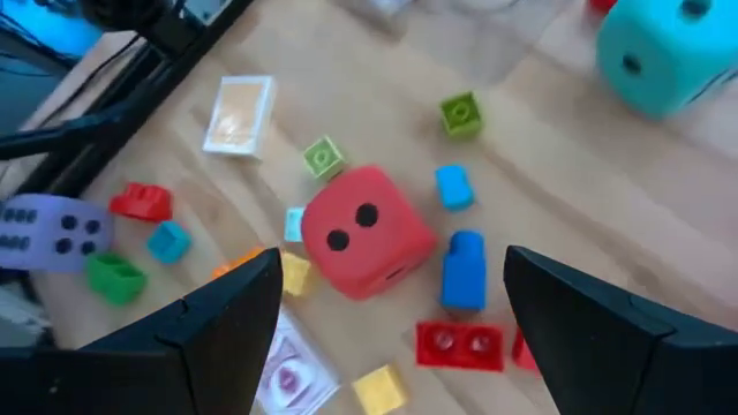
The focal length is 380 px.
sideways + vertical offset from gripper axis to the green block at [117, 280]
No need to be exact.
Aligning the claw with the green block at [117, 280] in the end effector's frame takes 0.28 m left and 0.16 m down.

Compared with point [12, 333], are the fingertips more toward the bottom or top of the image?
The fingertips are nearer the top of the image than point [12, 333].

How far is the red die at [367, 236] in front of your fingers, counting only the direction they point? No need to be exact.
Depth-wise, along the approach, the red die at [367, 236] lies in front of the fingers by 0.15 m.

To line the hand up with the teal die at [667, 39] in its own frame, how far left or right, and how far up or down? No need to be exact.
The sideways and vertical offset from the gripper's axis to the teal die at [667, 39] is 0.18 m right and 0.07 m up.

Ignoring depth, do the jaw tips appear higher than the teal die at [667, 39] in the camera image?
No.

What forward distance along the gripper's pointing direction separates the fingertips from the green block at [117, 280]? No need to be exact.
Along the gripper's pointing direction, the green block at [117, 280] lies ahead of the fingertips by 0.24 m.

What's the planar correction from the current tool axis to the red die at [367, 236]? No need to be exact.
In the gripper's frame, pointing the fingers straight at the red die at [367, 236] calls for a shift of 0.01 m left and 0.06 m down.

